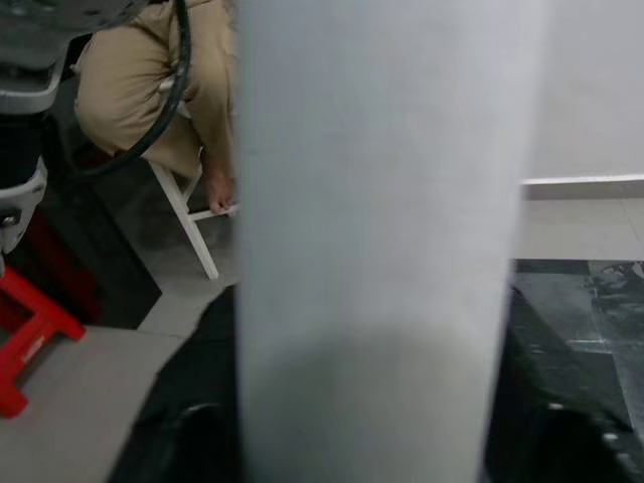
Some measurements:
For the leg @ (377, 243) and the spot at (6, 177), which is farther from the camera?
the spot at (6, 177)
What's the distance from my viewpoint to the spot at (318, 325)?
0.055 m
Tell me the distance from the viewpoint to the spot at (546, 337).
0.065 m
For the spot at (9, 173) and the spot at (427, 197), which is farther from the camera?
the spot at (9, 173)
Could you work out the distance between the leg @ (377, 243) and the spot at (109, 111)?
0.963 m
